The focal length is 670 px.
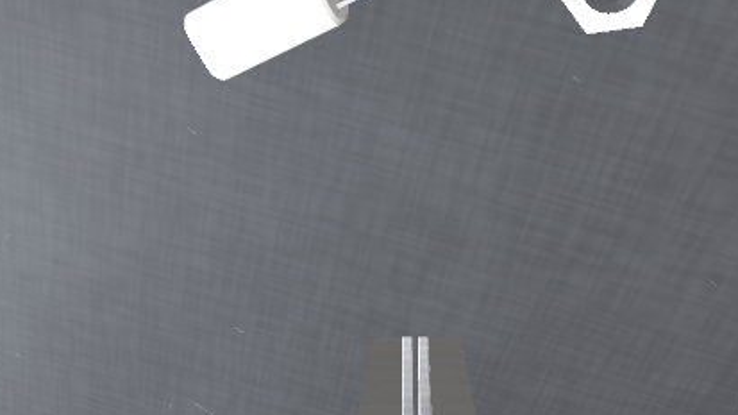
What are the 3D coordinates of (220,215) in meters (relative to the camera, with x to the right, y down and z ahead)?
(-0.055, 0.003, 0.253)

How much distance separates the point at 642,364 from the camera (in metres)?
0.25

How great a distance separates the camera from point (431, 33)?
0.671ft

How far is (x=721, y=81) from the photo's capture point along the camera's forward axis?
19.4 centimetres

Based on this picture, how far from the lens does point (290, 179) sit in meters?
0.24

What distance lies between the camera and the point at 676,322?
23.6 cm

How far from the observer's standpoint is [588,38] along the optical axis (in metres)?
0.20

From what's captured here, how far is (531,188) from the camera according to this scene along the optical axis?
22.2cm

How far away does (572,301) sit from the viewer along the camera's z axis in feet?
0.79

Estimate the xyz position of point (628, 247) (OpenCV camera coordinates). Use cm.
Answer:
(8.9, 1.4, 22.6)
